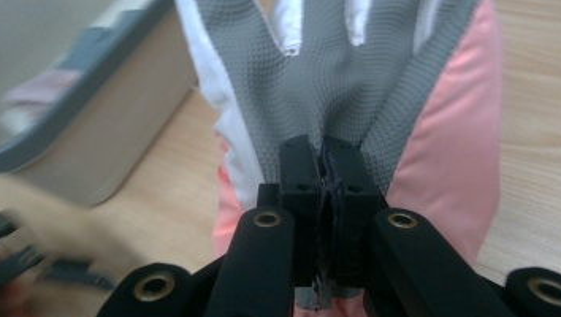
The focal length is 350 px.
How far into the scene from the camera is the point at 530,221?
19.3 cm

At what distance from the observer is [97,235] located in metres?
0.25

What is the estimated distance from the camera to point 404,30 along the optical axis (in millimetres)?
149

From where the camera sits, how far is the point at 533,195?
0.653 feet

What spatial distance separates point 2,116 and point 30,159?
192mm

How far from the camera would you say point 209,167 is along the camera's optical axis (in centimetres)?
25.5

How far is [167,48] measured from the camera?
0.817 feet

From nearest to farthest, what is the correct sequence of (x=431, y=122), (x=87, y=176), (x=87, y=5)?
(x=431, y=122), (x=87, y=176), (x=87, y=5)

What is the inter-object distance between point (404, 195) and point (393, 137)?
0.065 feet

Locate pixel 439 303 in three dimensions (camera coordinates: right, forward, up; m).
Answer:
(0.023, 0.050, -0.021)

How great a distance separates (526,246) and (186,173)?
21.9 centimetres

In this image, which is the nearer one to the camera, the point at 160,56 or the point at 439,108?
the point at 439,108

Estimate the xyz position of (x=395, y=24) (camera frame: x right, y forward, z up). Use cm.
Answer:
(5.0, 14.9, 5.9)

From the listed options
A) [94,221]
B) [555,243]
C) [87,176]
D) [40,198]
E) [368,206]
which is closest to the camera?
[368,206]

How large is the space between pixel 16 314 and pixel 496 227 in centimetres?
26.1

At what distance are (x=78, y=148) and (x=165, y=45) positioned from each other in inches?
3.64

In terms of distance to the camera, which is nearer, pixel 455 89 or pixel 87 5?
pixel 455 89

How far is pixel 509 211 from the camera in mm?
198

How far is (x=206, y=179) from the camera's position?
0.25 m

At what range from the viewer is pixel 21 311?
180 mm

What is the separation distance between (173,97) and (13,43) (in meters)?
0.18

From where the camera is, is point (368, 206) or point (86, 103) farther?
point (86, 103)

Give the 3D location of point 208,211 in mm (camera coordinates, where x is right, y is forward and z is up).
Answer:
(-50, 238, -36)
